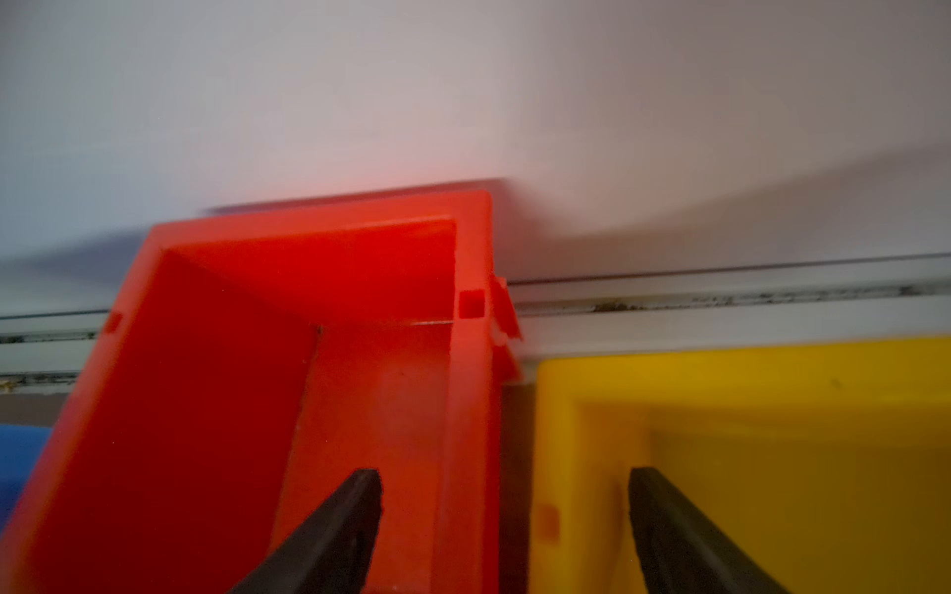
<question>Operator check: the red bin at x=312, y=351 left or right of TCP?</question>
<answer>Left.</answer>
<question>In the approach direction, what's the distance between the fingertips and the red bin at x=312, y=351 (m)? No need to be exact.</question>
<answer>0.08 meters.</answer>
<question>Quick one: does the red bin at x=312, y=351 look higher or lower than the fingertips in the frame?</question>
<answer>Higher.</answer>
